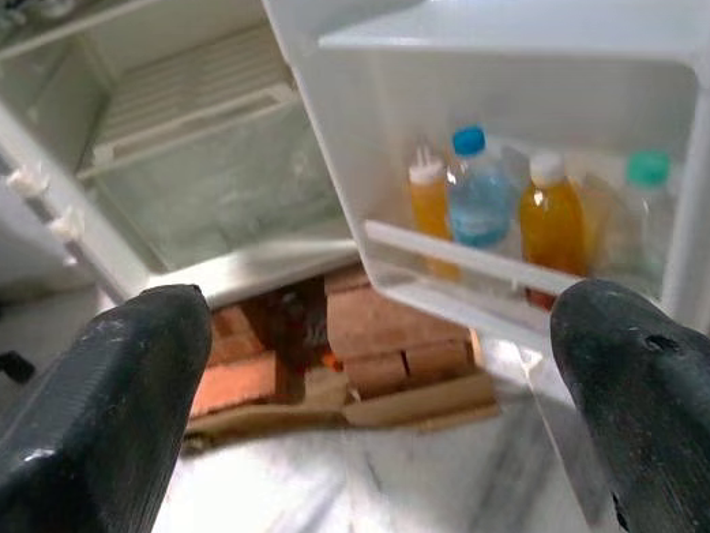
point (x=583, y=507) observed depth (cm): 74
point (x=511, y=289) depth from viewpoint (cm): 58
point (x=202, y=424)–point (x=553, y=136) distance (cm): 73
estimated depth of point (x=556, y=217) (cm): 49
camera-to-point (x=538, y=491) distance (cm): 77
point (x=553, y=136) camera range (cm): 46
